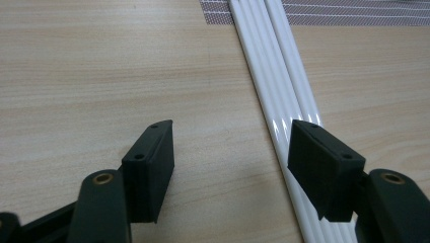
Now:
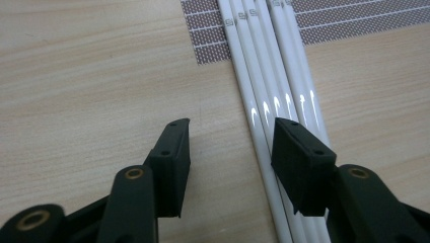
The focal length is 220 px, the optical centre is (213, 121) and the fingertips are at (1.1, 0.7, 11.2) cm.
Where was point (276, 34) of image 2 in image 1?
[269, 13]
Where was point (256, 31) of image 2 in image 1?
[254, 7]
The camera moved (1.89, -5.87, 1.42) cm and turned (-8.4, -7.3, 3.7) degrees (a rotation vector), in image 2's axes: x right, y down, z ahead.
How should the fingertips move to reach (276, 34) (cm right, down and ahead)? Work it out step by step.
Same point in image 1: (269, 13)
Lens distortion: small
Corrected for the turn = (269, 13) rotated by (8.4, 7.3, -3.7) degrees = (298, -41)
Parallax in y = -41 − 34 = -75 px
Pixels from centre = -41 − 121 = -162 px
Depth = (focal length × move down − pixels from centre × move ahead) ÷ parallax = (220 × (-5.87) − (-162) × 1.42) ÷ (-75) = (-1291.4 − (-230.04)) ÷ (-75) = -1061.36 ÷ (-75) = 14.2 cm
Right of the camera = (x − centre x) × depth ÷ focal length = (276 − 213) × 14.2 ÷ 220 = 4.1 cm
Down from the camera = (y − centre y) × depth ÷ focal length = (34 − 121) × 14.2 ÷ 220 = -5.6 cm
Offset = (right, down, depth) − fingertips = (4.1, -5.6, 14.2) − (1.1, 0.7, 11.2) = (3.0, -6.3, 3.0) cm
Between the fingers? no
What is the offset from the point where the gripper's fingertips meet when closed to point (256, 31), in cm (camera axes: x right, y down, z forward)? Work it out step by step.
Same point in image 1: (254, 7)
Lens distortion: small
Corrected for the turn = (254, 7) rotated by (8.4, 7.3, -3.7) degrees = (280, -46)
Parallax in y = -46 − 31 = -77 px
Pixels from centre = -46 − 121 = -167 px
Depth = (focal length × move down − pixels from centre × move ahead) ÷ parallax = (220 × (-5.87) − (-167) × 1.42) ÷ (-77) = (-1291.4 − (-237.14)) ÷ (-77) = -1054.26 ÷ (-77) = 13.7 cm
Right of the camera = (x − centre x) × depth ÷ focal length = (256 − 213) × 13.7 ÷ 220 = 2.7 cm
Down from the camera = (y − centre y) × depth ÷ focal length = (31 − 121) × 13.7 ÷ 220 = -5.6 cm
Offset = (right, down, depth) − fingertips = (2.7, -5.6, 13.7) − (1.1, 0.7, 11.2) = (1.6, -6.3, 2.5) cm
Between the fingers? no
